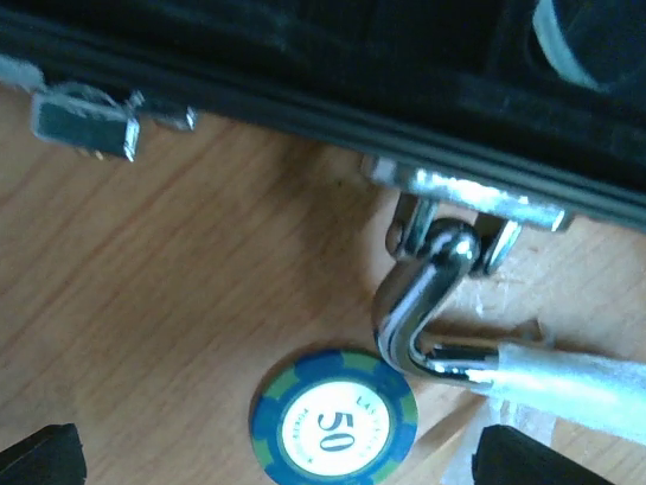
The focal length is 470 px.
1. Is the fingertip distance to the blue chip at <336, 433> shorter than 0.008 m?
No.
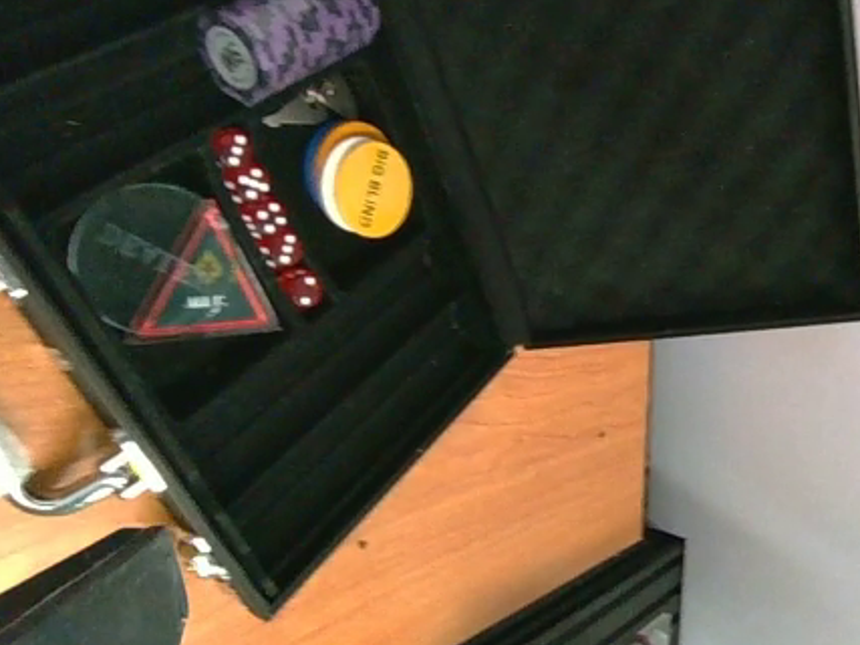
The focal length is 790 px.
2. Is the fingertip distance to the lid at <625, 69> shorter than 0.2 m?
No.
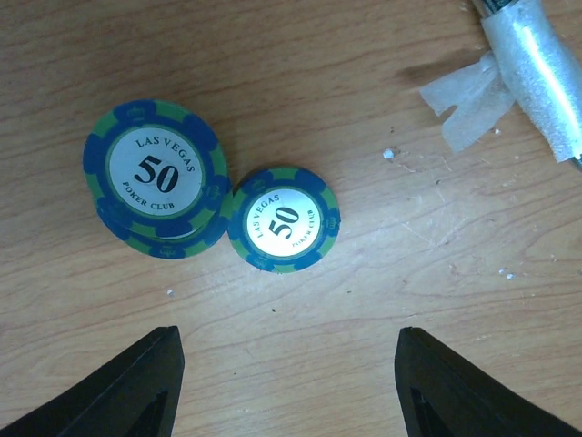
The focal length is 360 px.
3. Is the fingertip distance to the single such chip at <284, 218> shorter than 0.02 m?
No.
